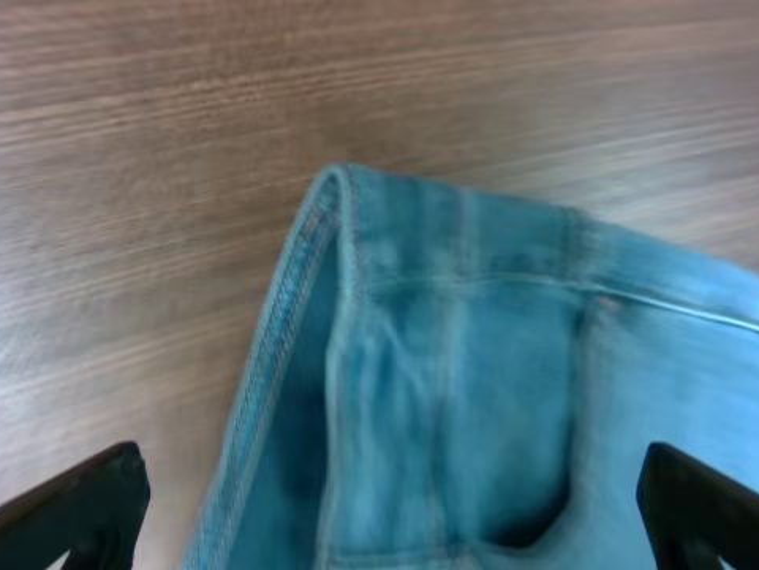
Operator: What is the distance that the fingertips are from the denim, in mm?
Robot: 92
